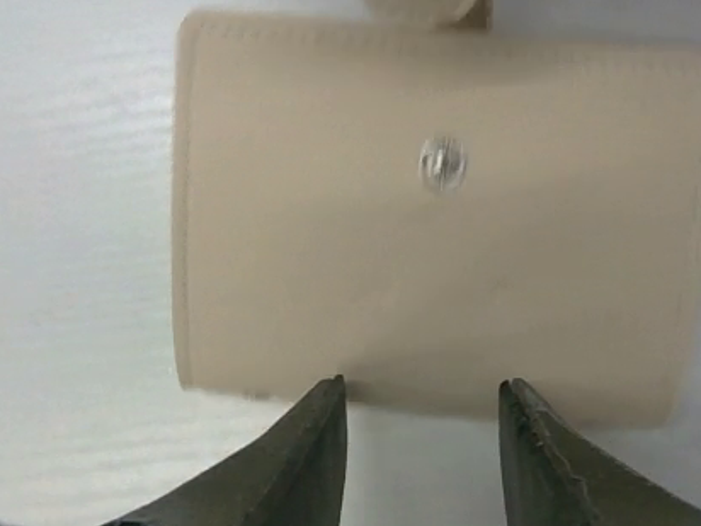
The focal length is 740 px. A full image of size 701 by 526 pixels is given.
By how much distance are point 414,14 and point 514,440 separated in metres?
0.081

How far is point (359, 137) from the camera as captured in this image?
0.485 ft

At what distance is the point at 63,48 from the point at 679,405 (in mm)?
164

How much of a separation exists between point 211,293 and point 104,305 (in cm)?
3.7

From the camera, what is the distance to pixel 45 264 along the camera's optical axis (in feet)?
0.587

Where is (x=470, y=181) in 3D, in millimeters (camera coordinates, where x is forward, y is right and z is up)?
(145, 24, 16)

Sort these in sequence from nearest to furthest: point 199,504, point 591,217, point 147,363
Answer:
1. point 199,504
2. point 591,217
3. point 147,363

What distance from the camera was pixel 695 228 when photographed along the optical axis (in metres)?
0.140

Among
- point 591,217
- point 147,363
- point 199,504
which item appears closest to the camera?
point 199,504

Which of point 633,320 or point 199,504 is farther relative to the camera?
point 633,320

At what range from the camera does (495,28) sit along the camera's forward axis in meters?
0.167

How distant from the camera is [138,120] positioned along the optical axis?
17.7 centimetres

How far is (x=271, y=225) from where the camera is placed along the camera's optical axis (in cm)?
15.1

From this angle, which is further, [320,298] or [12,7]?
[12,7]

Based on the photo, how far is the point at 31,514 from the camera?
0.582 feet

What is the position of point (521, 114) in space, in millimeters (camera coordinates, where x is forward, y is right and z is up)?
(143, 34, 29)

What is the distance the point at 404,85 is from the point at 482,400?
0.216 ft

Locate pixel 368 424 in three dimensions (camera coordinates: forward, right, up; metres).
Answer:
(0.168, 0.004, -0.037)

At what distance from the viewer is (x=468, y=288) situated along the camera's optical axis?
0.479 ft

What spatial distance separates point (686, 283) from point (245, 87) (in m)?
0.096

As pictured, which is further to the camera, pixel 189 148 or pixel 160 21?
pixel 160 21

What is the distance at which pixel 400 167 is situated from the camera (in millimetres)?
147

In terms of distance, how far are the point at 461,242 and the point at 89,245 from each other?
8.8 centimetres
